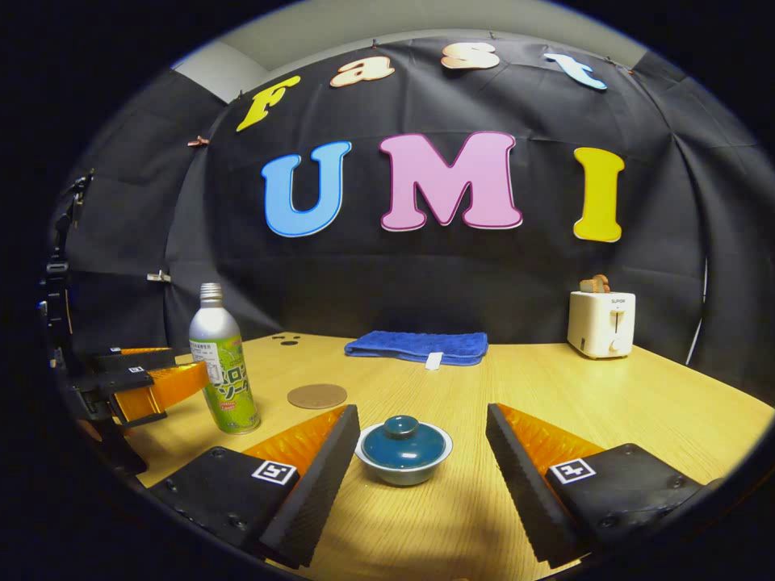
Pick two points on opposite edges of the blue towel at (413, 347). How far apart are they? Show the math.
Real size ≈ 36.0 cm
Edges: (345, 347), (487, 349)
Size in pixels = √((487 − 345)² + (349 − 347)²) = 142 px
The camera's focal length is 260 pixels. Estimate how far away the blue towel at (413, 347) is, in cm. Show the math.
Depth = focal length × real size ÷ size in pixels = 260 × 36.0 ÷ 142 = 65.9 cm
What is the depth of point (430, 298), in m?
0.720
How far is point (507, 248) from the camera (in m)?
0.651
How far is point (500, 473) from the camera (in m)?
0.177
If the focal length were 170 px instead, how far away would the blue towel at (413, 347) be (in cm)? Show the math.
Depth = focal length × real size ÷ size in pixels = 170 × 36.0 ÷ 142 = 43.1 cm
